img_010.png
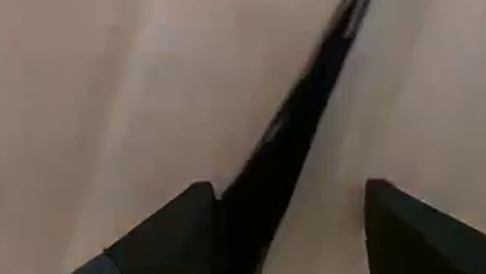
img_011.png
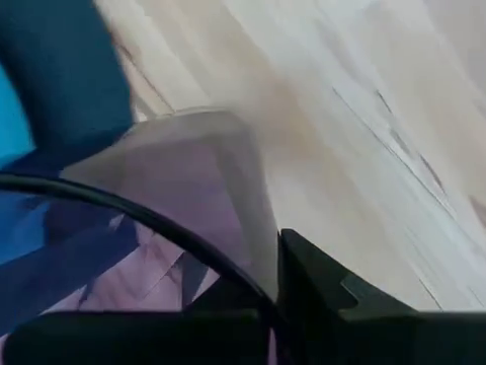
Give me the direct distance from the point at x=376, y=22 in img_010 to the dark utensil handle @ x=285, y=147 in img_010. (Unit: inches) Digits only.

1.1

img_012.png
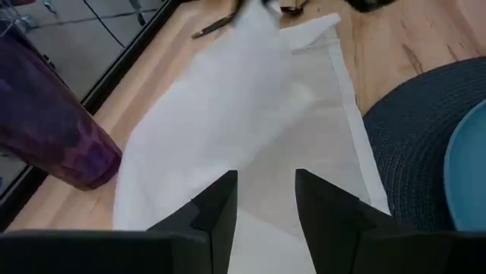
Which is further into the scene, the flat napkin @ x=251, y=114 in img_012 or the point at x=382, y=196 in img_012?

flat napkin @ x=251, y=114 in img_012

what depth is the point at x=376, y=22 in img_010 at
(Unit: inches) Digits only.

3.8

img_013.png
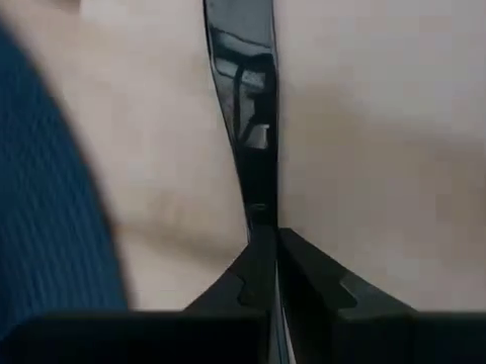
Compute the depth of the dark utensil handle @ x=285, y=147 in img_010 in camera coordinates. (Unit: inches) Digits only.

3.9

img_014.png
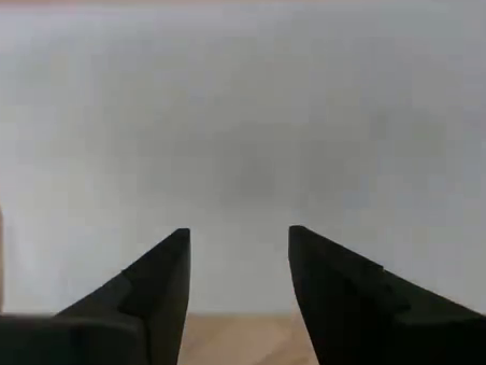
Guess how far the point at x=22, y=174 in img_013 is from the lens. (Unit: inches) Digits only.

4.4

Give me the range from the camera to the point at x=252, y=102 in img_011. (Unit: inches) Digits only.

8.4

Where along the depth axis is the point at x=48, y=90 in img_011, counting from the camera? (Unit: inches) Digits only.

9.0

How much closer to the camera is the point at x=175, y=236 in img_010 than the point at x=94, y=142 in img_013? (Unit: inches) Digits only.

0.8

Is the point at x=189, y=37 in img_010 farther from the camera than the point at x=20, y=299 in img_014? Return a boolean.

false

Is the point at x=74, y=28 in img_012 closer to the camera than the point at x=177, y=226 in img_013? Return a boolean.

false

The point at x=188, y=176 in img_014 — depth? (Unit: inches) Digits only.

5.6

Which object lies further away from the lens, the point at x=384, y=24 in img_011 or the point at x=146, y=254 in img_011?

point at x=146, y=254 in img_011

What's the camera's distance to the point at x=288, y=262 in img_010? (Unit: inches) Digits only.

4.0

